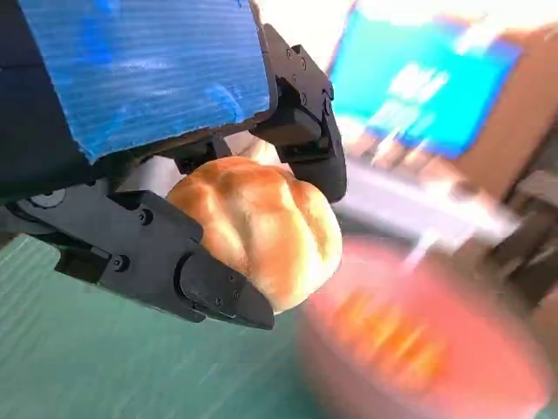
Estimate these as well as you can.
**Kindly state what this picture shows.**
The picture shows a black robotic gripper grasping a golden-brown, bun-like object above a green surface, near a blurred pink container.

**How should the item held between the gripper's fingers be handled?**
It should be held with gentle, even pressure so that it is neither crushed nor dropped.

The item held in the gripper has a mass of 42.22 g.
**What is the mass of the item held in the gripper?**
42.22 g

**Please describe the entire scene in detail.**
A black mechanical gripper with blue tape on it holds a rounded, golden-brown item that resembles a bread roll. Below it is a green surface, with a blurred pink container holding something orange to the right. The background is heavily blurred and includes a bright blue rectangular area near the top.

**Is point [210, 345] nearer to the point the photo was taken from than point [47, 396]?**
No

**i need the depth for the point at [262, 229]
I need it in cm. Use a full sentence.**
The estimated depth of the point at [262, 229] from the camera is 13.1 cm.

**I want to know how far the blurred pink bowl at [488, 384] is from the camera. I need it in cm. Use a full sentence.**
The blurred pink bowl at [488, 384] has a depth from the camera of 26.6 cm.

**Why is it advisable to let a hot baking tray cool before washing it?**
Cooling it first helps to prevent burns and warping of the metal.

**Tell me the distance between the camera and point [208, 19]. I need it in cm. Use a full sentence.**
Point [208, 19] sits 6.5 cm from the camera.

